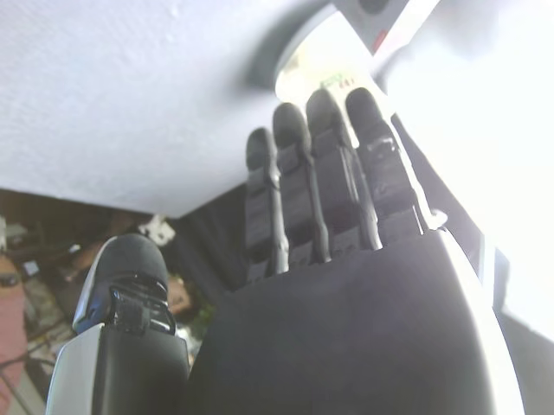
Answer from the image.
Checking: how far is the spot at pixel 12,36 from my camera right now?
0.167 metres

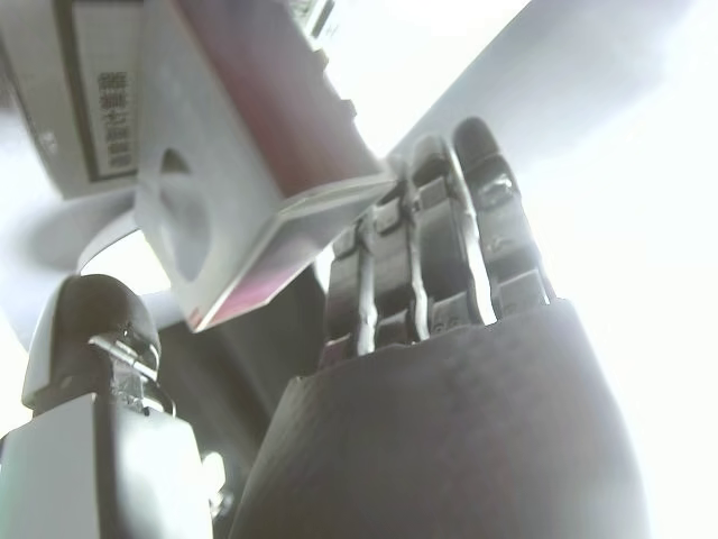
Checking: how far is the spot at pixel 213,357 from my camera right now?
0.861 metres

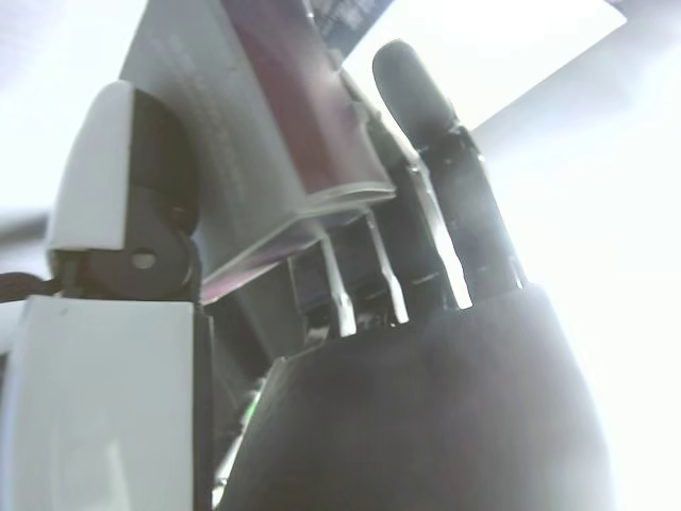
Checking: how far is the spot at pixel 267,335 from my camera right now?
0.899 metres

